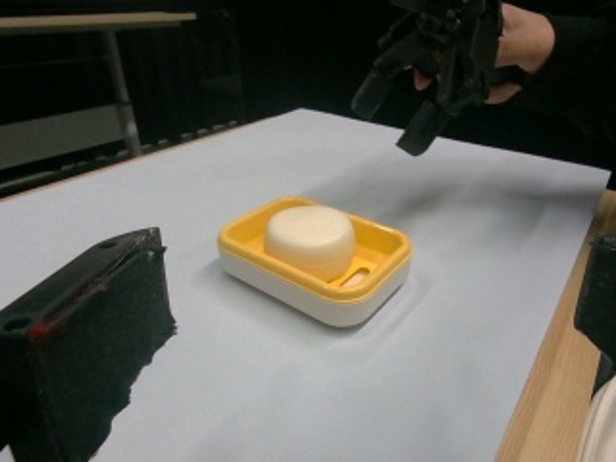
Question: Would you say the soap @ 310,239 lies more than 20 centimetres from where the camera is?
Answer: Yep

Question: Which is farther out, pixel 293,22 or the dish @ 310,280?
Answer: I think pixel 293,22.

Question: How far back from the lens is pixel 457,162? No need to be exact.
Answer: Close to 54 centimetres.

Question: For my depth test, please say which of pixel 318,332 and pixel 549,276 is the farther object.
Answer: Pixel 549,276 is further away.

Question: Camera distance of pixel 245,353? No need to be exact.
Answer: Approximately 26 centimetres.

Question: dist the soap @ 310,239 to pixel 245,353? No need to be exact.
Answer: 8 centimetres

Question: I want to know how far pixel 497,332 is from the camera. No need to be exact.
Answer: About 27 centimetres.

Question: What's the depth of pixel 461,89 in this frame? No need to be exact.
Answer: I'd estimate 29 centimetres.

